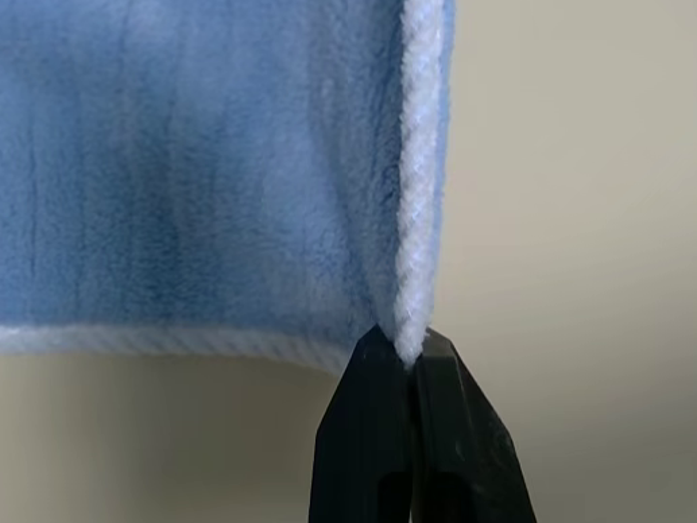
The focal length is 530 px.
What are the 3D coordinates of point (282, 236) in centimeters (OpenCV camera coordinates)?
(-1.7, -0.6, 13.8)

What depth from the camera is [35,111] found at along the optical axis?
138mm

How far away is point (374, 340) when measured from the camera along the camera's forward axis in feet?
0.35

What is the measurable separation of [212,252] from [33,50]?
0.219ft

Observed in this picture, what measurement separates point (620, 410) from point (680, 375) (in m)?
0.02

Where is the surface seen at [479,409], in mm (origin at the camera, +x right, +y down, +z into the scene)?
(22, 25, 88)

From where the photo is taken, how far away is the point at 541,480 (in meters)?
0.19

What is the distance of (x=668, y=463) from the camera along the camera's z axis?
19.0 cm

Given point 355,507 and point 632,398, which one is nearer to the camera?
point 355,507

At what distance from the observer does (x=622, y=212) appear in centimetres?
17.4

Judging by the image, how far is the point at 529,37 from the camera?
0.531 ft

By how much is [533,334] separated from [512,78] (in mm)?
83

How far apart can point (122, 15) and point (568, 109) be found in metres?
0.13

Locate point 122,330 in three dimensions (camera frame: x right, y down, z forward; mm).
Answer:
(-63, 19, 146)

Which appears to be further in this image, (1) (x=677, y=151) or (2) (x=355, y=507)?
(1) (x=677, y=151)

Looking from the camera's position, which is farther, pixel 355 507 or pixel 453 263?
pixel 453 263

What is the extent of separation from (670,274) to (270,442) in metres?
0.14

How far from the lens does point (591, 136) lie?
0.553 ft

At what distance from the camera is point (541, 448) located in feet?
0.61

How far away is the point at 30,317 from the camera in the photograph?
0.479 ft

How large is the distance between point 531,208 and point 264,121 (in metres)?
0.09
